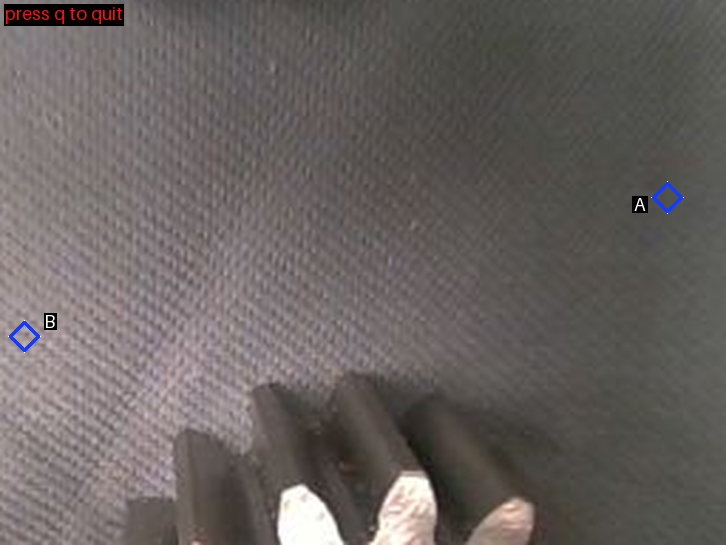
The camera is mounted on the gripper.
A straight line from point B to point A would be 6.1 cm long.
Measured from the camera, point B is 9.7 cm away.
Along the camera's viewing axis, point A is 10.6 cm out.
